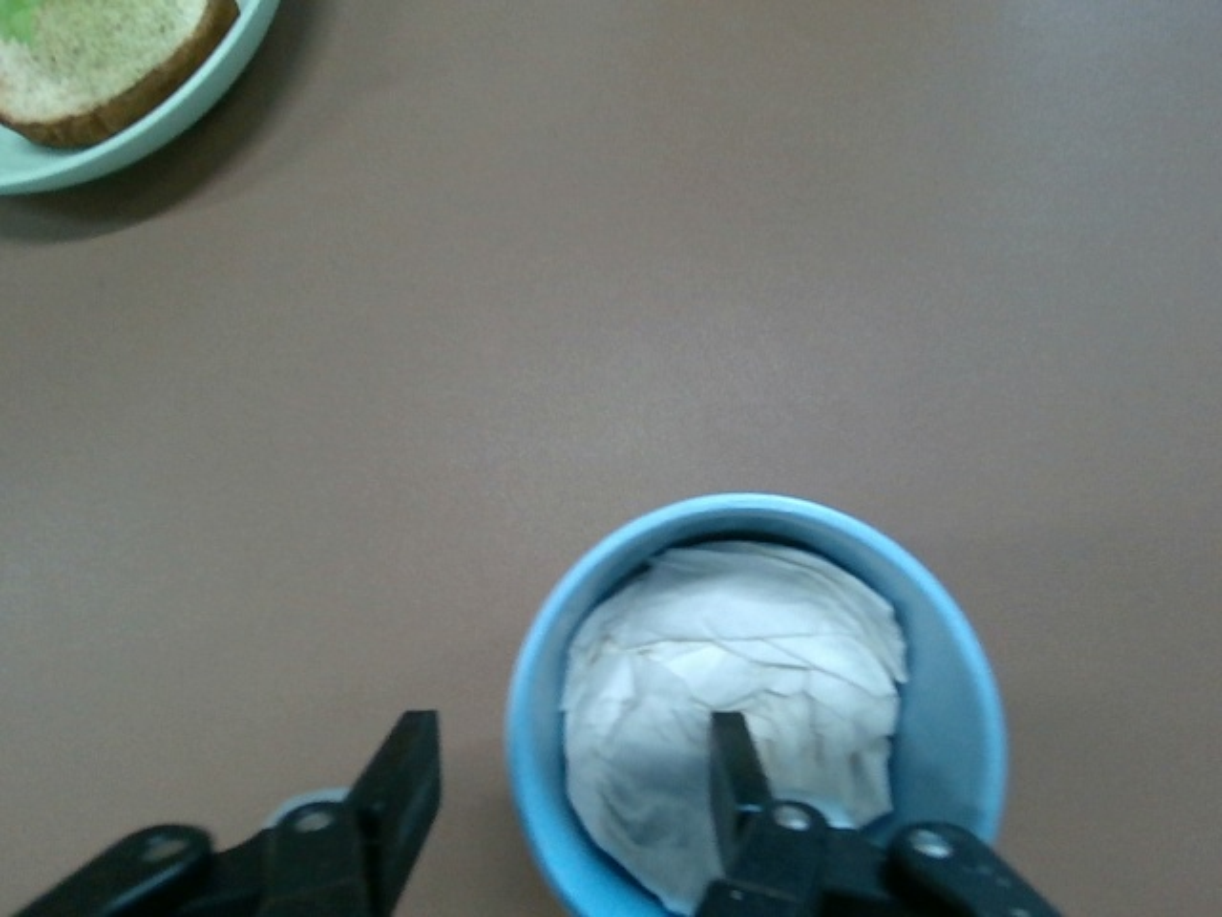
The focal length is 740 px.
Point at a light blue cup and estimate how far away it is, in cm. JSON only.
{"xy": [948, 755], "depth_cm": 16.8}
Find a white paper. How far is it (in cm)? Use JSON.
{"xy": [766, 631], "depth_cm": 15.8}
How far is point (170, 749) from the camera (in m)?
0.229
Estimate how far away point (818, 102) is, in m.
0.239
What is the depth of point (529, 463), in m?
0.231
